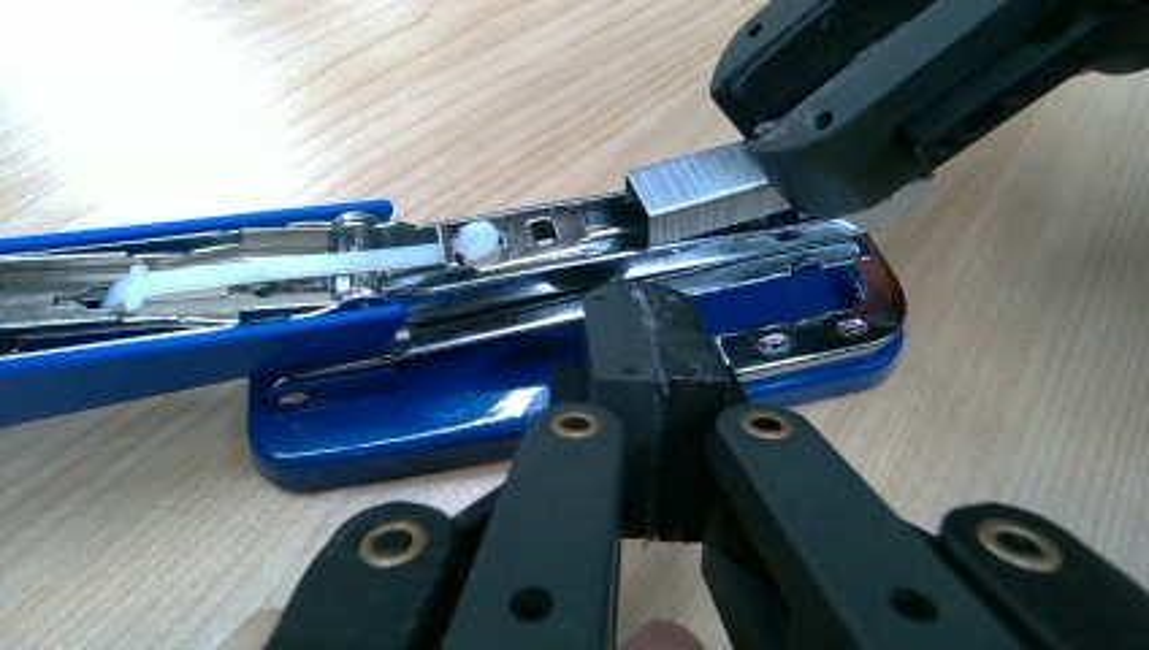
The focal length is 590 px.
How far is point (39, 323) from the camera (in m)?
0.082
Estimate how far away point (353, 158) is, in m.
0.155
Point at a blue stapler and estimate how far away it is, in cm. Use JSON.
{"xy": [394, 326], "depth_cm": 9.3}
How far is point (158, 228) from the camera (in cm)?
9.4
